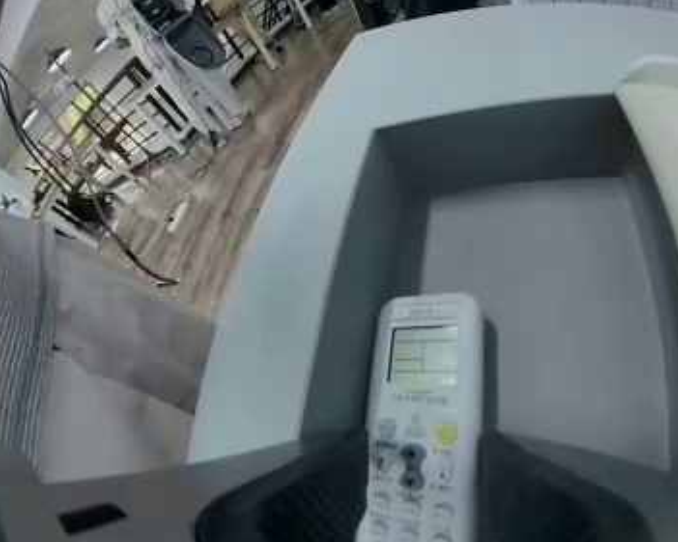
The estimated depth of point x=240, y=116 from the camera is 95.4 inches.
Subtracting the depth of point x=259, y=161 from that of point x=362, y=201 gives -68.3 inches.
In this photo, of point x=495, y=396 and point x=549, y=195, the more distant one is point x=549, y=195.
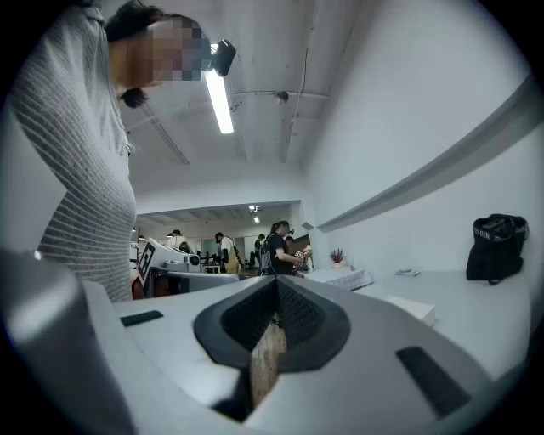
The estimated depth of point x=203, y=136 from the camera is 84.5 inches.
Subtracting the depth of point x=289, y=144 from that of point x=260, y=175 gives 19.0 inches.
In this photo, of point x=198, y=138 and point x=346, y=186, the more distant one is point x=198, y=138.
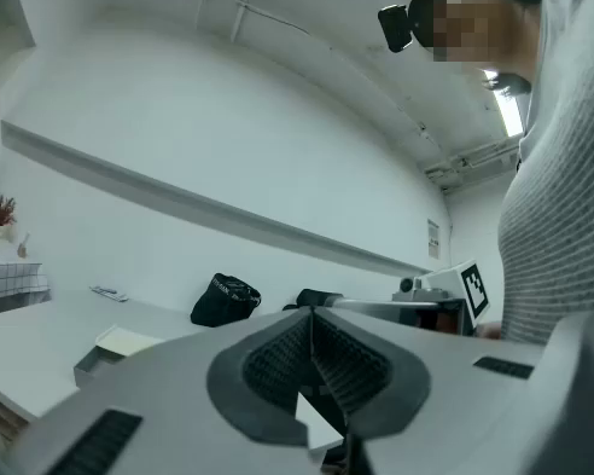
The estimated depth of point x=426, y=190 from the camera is 89.4 inches.
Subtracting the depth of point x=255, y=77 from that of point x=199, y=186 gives -8.5 inches.
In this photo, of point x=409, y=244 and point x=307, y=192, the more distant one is point x=409, y=244.
